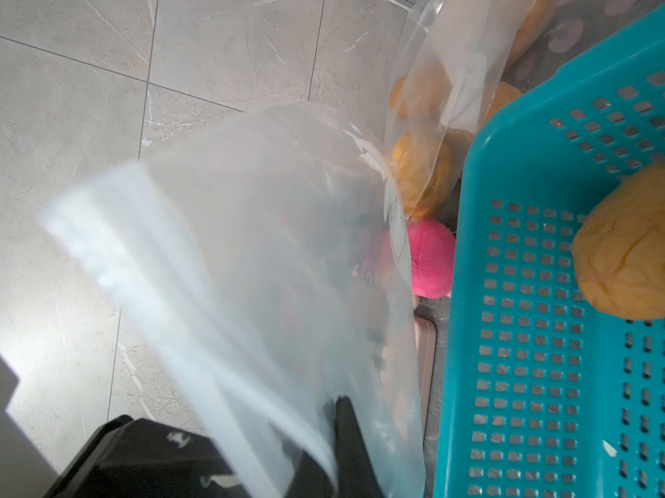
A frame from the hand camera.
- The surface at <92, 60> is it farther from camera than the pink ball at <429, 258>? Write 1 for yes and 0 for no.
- 1
